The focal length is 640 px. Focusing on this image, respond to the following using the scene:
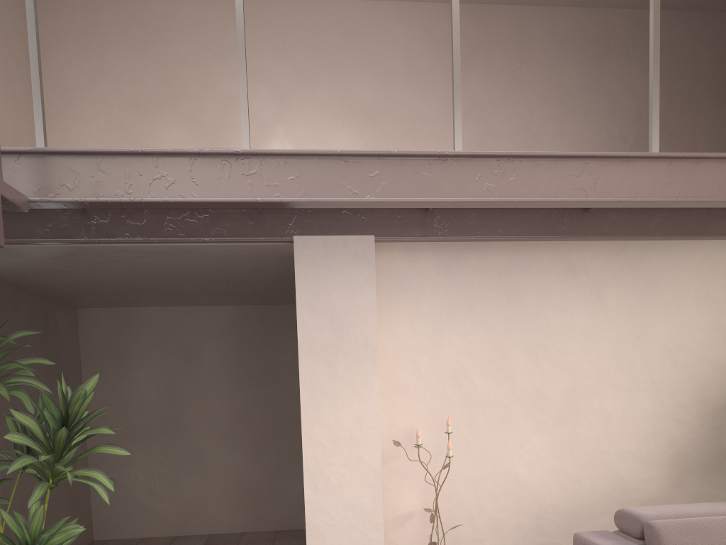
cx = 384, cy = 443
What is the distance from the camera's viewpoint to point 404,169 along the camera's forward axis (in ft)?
8.72

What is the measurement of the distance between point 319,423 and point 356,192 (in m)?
1.12

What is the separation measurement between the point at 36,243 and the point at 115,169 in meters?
0.91

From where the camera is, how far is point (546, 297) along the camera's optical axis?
3.49 meters

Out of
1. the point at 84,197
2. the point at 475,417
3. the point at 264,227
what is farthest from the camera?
the point at 475,417

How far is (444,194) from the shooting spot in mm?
2685

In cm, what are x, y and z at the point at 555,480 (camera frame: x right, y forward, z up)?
(95, 359, -20)

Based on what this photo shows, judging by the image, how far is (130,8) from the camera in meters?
4.80

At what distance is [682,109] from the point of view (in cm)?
533

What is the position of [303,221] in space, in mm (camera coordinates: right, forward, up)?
(-416, 3301, 1142)

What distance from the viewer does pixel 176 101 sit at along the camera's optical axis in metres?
4.90

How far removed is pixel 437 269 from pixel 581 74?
3044mm

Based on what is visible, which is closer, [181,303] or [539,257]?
[539,257]

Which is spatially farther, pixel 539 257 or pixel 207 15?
pixel 207 15

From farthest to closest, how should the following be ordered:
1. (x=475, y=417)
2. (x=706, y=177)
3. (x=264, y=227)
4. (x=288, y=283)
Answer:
(x=288, y=283)
(x=475, y=417)
(x=264, y=227)
(x=706, y=177)

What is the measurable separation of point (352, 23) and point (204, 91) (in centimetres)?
127

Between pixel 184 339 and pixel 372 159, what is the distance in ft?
11.3

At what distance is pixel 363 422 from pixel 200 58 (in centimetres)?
351

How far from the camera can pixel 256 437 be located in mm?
5761

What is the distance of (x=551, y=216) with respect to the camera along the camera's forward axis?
3440 millimetres

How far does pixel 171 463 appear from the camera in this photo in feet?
18.7

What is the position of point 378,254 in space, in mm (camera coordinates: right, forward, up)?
(-34, 3372, 996)

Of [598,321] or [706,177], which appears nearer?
[706,177]
